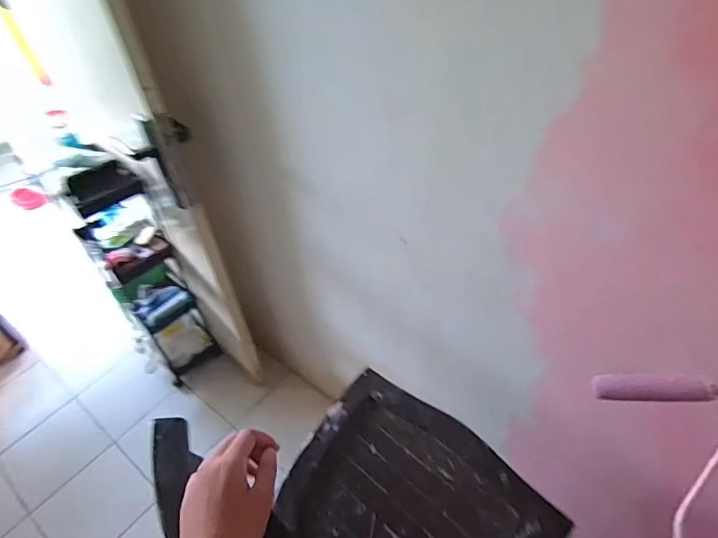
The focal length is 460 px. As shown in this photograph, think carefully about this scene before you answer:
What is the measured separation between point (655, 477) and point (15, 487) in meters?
2.008

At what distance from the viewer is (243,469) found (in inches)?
16.74

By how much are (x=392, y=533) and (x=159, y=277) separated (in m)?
1.391

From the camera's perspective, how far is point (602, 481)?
3.084 feet

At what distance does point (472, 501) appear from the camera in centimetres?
76.3

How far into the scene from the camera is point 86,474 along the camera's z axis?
1661 millimetres

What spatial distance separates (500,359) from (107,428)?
5.265 feet

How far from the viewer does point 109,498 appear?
62.79 inches

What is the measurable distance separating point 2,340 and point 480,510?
2.300m

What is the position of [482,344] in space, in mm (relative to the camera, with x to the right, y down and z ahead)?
(272, 165, 1013)

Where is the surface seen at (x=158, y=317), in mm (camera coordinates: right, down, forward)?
(-729, 176, 1677)

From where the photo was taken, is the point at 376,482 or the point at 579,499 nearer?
the point at 376,482

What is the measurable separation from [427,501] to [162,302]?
4.121 ft

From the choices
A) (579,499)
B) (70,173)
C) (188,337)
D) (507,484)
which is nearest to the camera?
(507,484)

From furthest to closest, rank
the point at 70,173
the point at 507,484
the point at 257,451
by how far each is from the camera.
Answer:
the point at 70,173 → the point at 507,484 → the point at 257,451

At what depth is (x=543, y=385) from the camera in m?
0.938

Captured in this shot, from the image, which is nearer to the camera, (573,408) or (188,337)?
(573,408)

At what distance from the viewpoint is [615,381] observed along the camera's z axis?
533 mm

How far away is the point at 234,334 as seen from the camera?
65.34 inches

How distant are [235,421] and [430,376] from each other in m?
1.044

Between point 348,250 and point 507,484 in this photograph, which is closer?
point 507,484

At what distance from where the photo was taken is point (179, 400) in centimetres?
189.6

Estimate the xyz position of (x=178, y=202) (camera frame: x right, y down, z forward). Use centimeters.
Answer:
(-48.6, -18.0, 124.0)
